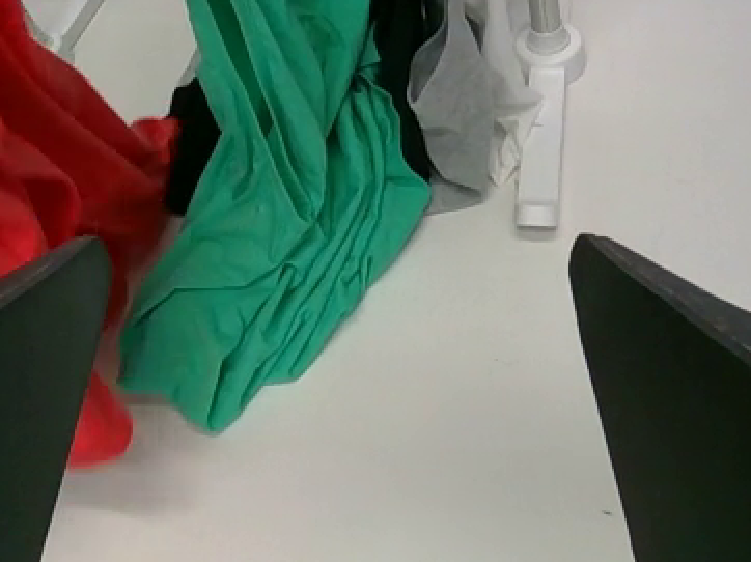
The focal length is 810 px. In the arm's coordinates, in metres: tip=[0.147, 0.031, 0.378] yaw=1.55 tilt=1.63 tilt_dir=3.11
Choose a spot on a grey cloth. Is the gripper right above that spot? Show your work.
Grey cloth: pixel (449, 69)
Spot straight below the gripper: below the picture
Error right in the picture ≈ 0.020 m
Error up in the picture ≈ 0.326 m
Picture right, in the arm's axes = (cos(yaw), sin(yaw)) = (cos(1.55), sin(1.55)) = (0.021, 1.000)
Picture up, in the arm's axes = (-sin(yaw), cos(yaw)) = (-1.000, 0.021)
Move = error right × picture right + error up × picture up = 0.020 × (0.021, 1.000) + 0.326 × (-1.000, 0.021) = (-0.326, 0.027) m
Target = tip + move = (0.147, 0.031) + (-0.326, 0.027) = (-0.179, 0.058) m
Length of the move = √((-0.326)² + 0.027²) = 0.327 m
Lined up (within 0.02 m)? 0.327 ≥ 0.02, so no
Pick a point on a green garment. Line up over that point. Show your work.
Green garment: pixel (310, 200)
Spot straight below the gripper: below the picture
Error right in the picture ≈ -0.088 m
Error up in the picture ≈ 0.277 m
Picture right, in the arm's axes = (cos(yaw), sin(yaw)) = (cos(1.55), sin(1.55)) = (0.021, 1.000)
Picture up, in the arm's axes = (-sin(yaw), cos(yaw)) = (-1.000, 0.021)
Move = error right × picture right + error up × picture up = -0.088 × (0.021, 1.000) + 0.277 × (-1.000, 0.021) = (-0.279, -0.082) m
Target = tip + move = (0.147, 0.031) + (-0.279, -0.082) = (-0.132, -0.051) m
Length of the move = √((-0.279)² + (-0.082)²) = 0.291 m
Already lined up (within 0.02 m)? 0.291 ≥ 0.02, so no
